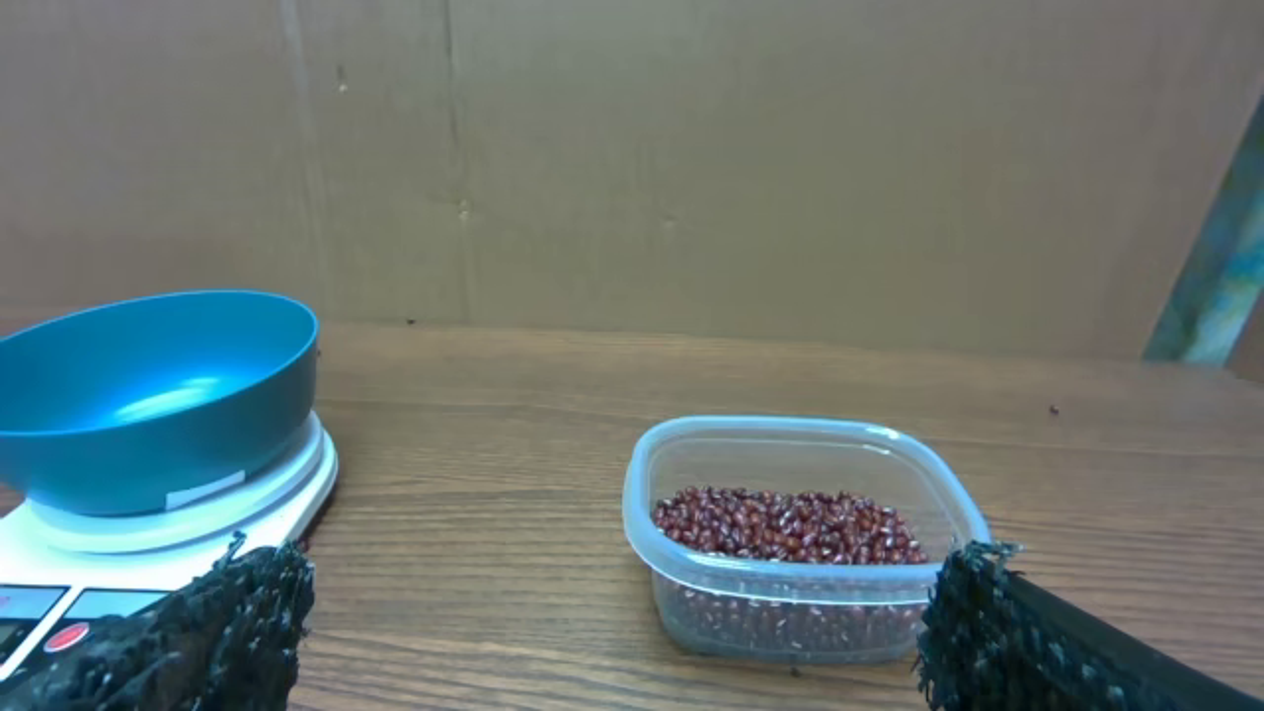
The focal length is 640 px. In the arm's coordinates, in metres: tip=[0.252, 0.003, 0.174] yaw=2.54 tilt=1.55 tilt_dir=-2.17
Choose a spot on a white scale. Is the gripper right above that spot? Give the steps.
White scale: at (89, 565)
Spot straight below the gripper: below the picture
Gap right in the picture ≈ -0.255 m
Gap up in the picture ≈ 0.160 m
Picture right, in the arm's axes = (cos(yaw), sin(yaw)) = (cos(2.54), sin(2.54)) = (-0.824, 0.566)
Picture up, in the arm's axes = (-sin(yaw), cos(yaw)) = (-0.566, -0.824)
Move = gap right · picture right + gap up · picture up = -0.255 · (-0.824, 0.566) + 0.160 · (-0.566, -0.824) = (0.120, -0.276) m
New position = tip + move = (0.252, 0.003) + (0.120, -0.276) = (0.372, -0.273) m
Distance to move = √(0.120² + (-0.276)²) = 0.301 m
Lined up (within 0.02 m)? 0.301 ≥ 0.02, so no
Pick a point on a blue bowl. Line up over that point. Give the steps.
Blue bowl: at (160, 384)
Spot straight below the gripper: below the picture
Gap right in the picture ≈ -0.293 m
Gap up in the picture ≈ 0.282 m
Picture right, in the arm's axes = (cos(yaw), sin(yaw)) = (cos(2.54), sin(2.54)) = (-0.824, 0.566)
Picture up, in the arm's axes = (-sin(yaw), cos(yaw)) = (-0.566, -0.824)
Move = gap right · picture right + gap up · picture up = -0.293 · (-0.824, 0.566) + 0.282 · (-0.566, -0.824) = (0.082, -0.398) m
New position = tip + move = (0.252, 0.003) + (0.082, -0.398) = (0.334, -0.395) m
Distance to move = √(0.082² + (-0.398)²) = 0.406 m
Lined up to begin with (within 0.02 m)? 0.406 ≥ 0.02, so no
